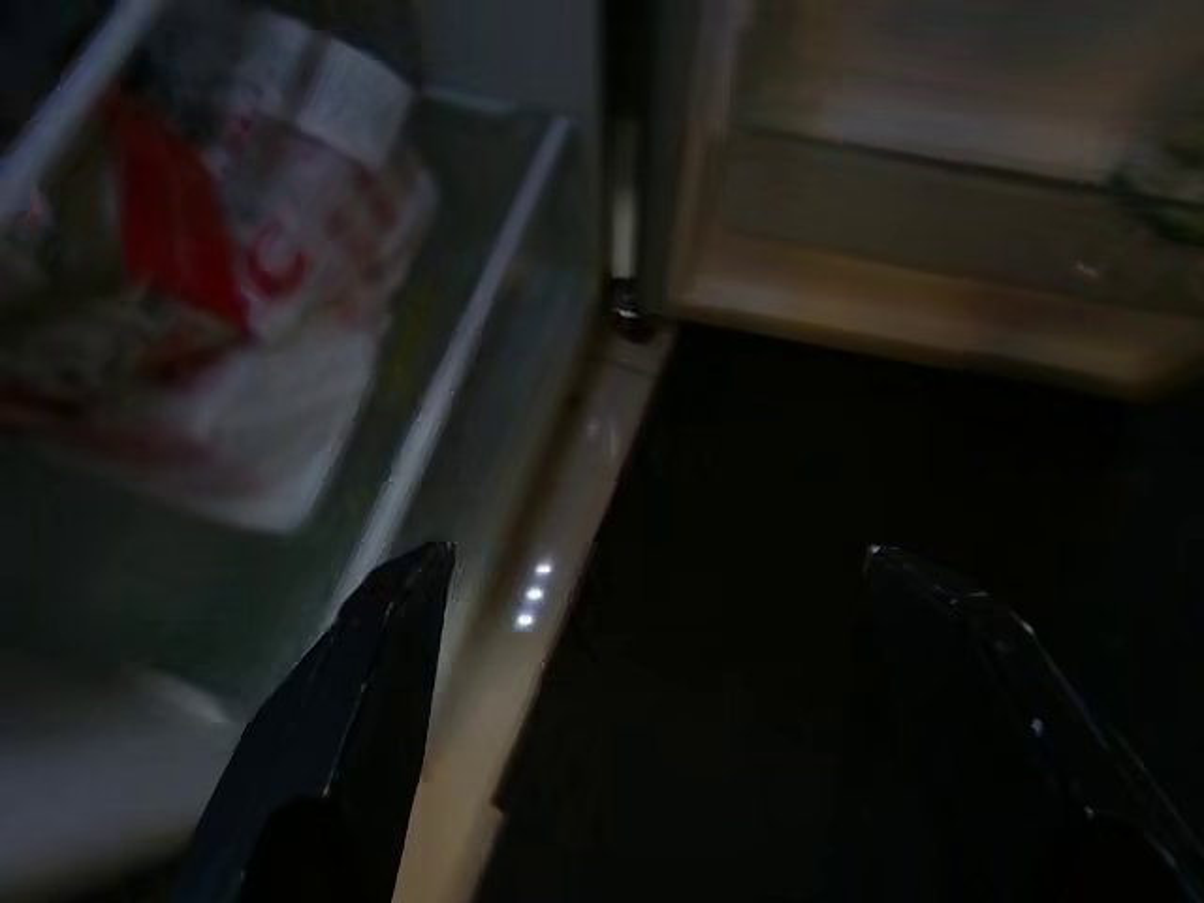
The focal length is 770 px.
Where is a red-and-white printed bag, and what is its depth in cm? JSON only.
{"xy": [179, 283], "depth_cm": 37.0}
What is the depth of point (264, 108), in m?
0.413
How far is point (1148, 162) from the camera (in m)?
0.430
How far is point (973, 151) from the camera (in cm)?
46.4
